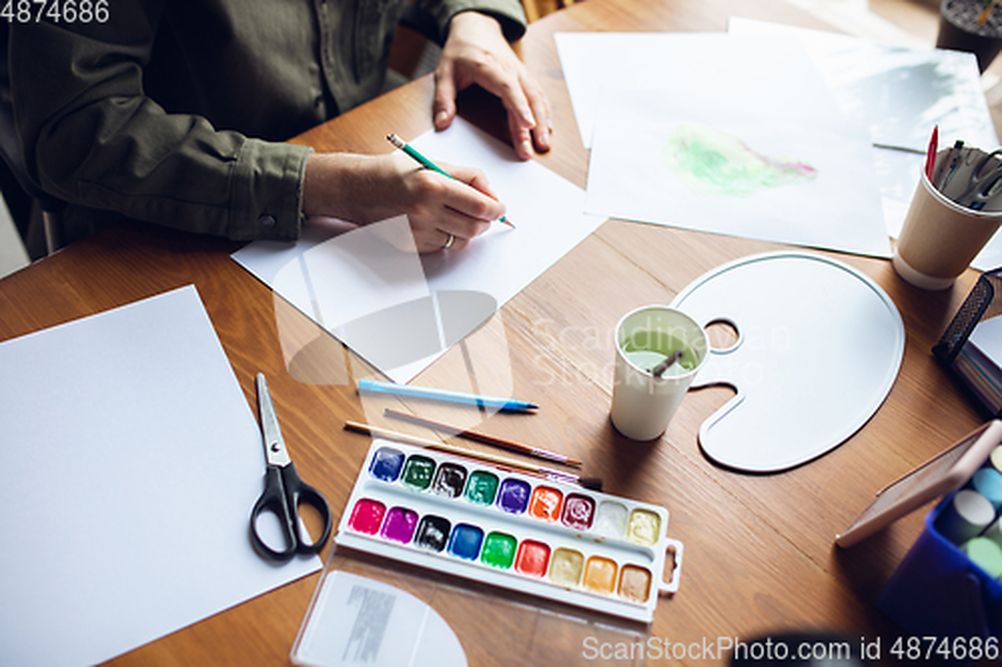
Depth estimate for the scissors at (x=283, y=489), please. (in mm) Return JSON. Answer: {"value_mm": 500}
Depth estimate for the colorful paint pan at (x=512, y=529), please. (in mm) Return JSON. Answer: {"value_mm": 482}
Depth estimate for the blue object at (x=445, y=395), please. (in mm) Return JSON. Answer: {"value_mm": 541}
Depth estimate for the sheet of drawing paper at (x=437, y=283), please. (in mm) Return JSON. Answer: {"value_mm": 611}
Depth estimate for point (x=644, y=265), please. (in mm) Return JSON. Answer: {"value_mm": 622}
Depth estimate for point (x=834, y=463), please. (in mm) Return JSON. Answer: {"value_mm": 515}
